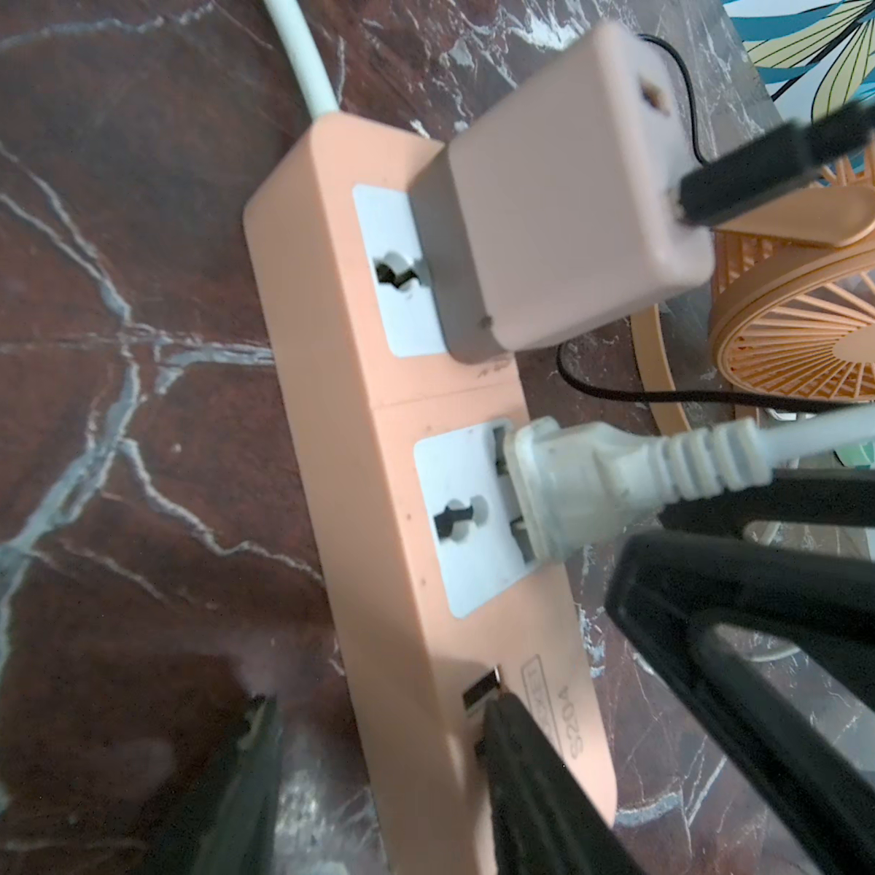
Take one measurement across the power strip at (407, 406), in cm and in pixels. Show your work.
Physical size ≈ 11.5 cm
Opposite edges: (341, 113), (480, 724)
Size in pixels = √((480 − 341)² + (724 − 113)²) = 627 px
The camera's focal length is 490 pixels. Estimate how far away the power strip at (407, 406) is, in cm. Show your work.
Distance from the camera = focal length × physical size ÷ size in pixels = 490 × 11.5 ÷ 627 = 9.0 cm
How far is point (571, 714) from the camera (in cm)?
11.3
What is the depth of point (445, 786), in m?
0.09
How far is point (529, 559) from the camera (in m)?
0.11
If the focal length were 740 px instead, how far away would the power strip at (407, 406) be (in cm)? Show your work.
Distance from the camera = focal length × physical size ÷ size in pixels = 740 × 11.5 ÷ 627 = 13.6 cm
